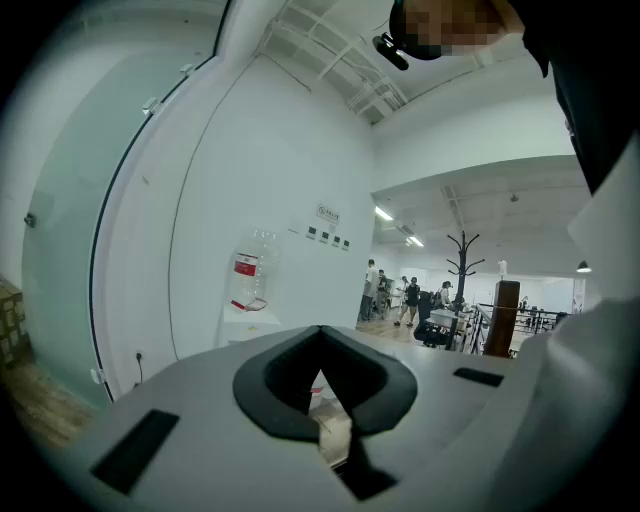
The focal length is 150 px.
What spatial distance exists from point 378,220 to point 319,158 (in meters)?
3.497

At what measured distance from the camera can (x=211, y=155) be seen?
28.14 inches

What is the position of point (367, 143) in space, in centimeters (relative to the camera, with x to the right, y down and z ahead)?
(59.1, -141.0, 162.4)

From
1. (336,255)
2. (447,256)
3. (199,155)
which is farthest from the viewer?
(447,256)

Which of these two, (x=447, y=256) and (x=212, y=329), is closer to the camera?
(x=212, y=329)

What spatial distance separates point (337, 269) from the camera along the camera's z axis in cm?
132.4

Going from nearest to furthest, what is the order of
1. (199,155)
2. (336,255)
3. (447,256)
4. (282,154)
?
(199,155) < (282,154) < (336,255) < (447,256)

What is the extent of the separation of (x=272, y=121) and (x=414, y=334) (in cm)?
339.9

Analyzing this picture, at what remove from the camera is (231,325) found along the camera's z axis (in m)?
0.591

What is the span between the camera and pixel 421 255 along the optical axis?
192.96 inches

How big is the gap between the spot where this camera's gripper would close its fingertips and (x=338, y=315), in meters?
1.344

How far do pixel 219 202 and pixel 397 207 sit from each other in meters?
4.370

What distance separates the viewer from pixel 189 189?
2.172 ft

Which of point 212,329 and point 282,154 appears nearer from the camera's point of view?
point 212,329

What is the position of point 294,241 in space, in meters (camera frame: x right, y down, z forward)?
(-0.192, -0.091, 1.077)

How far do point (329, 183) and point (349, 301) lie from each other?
44.14 inches

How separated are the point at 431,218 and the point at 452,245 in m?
1.552

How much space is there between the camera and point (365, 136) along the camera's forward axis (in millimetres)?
1611

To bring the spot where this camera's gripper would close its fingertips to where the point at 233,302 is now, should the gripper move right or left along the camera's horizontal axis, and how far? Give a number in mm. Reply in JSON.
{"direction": "left", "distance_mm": 470}

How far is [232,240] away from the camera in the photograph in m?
0.829

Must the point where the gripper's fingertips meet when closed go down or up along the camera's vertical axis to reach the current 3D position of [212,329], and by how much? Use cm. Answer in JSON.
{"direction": "down", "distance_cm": 40.5}

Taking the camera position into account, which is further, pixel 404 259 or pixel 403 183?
pixel 404 259

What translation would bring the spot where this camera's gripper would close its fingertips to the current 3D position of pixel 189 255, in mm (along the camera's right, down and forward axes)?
(-739, -45, 573)

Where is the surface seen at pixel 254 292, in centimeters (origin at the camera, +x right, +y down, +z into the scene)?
(-36.8, 21.4, 78.1)

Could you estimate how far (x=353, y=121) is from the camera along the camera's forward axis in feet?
4.883

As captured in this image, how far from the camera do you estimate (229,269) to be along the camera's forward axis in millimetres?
821

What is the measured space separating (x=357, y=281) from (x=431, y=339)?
6.158ft
